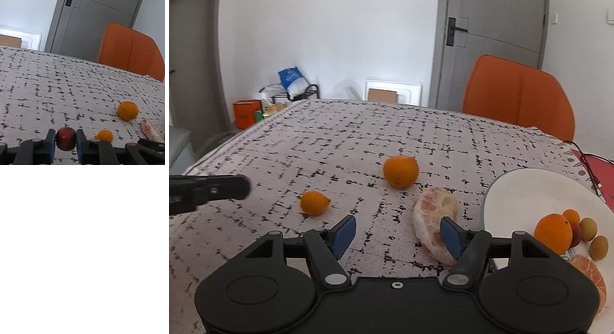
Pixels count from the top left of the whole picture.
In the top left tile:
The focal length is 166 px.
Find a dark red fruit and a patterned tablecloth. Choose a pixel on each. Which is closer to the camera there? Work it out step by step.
Dark red fruit: at (65, 139), depth ≈ 12.8 cm
Patterned tablecloth: at (24, 96), depth ≈ 26.3 cm
Comparison: 12.8 < 26.3
Closer to the camera: dark red fruit
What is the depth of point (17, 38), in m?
1.531
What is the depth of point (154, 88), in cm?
49.2
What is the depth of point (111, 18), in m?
1.594
